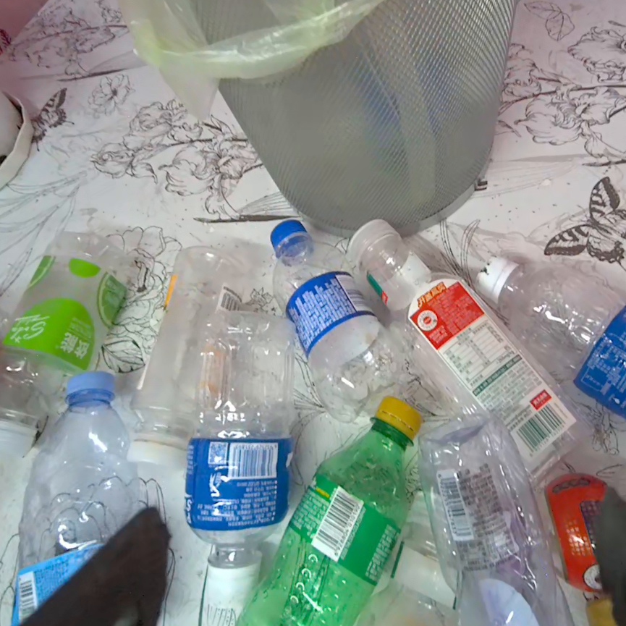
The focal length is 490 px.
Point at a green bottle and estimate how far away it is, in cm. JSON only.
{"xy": [309, 599], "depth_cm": 26.4}
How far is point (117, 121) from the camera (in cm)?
54.7
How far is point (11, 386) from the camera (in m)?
0.356
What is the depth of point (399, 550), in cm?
29.8
